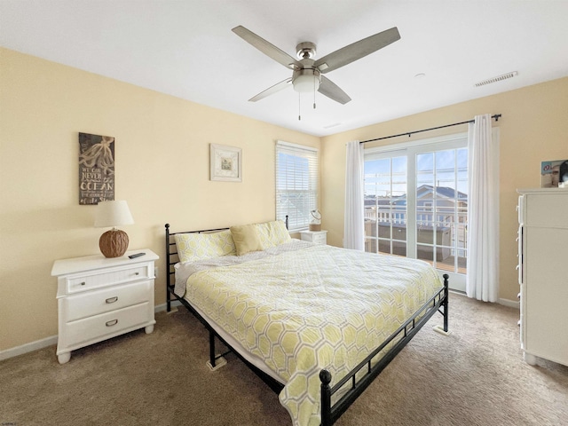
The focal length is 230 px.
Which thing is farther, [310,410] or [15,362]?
[15,362]

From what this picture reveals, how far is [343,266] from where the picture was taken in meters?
2.46

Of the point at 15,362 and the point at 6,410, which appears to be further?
the point at 15,362

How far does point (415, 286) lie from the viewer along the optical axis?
2021 mm

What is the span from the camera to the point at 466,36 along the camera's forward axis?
1979 mm

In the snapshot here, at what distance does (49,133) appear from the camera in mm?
2271

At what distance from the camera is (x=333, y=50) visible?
6.98 ft

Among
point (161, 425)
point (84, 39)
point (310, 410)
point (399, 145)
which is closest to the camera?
point (310, 410)

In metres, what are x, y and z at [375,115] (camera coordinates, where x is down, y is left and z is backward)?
(-1.61, -1.52, -3.86)

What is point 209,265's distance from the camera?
2.58 m

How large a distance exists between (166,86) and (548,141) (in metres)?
4.61

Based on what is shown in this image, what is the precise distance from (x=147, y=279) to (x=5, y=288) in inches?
44.8

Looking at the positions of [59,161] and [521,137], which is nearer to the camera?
[59,161]

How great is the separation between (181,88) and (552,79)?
14.4 ft

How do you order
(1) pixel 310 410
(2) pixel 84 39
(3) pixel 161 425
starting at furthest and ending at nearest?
(2) pixel 84 39 > (3) pixel 161 425 > (1) pixel 310 410

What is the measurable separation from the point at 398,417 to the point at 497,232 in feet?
9.23

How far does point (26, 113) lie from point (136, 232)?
1.47 meters

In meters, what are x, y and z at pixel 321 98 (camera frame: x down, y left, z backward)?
(-1.55, -0.51, -3.16)

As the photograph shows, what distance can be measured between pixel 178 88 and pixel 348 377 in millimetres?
3305

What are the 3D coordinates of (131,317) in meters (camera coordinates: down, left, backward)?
(1.05, 1.54, -2.35)

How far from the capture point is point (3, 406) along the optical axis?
1.59 metres

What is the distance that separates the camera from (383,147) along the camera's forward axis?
417cm

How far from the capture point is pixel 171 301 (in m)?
3.04
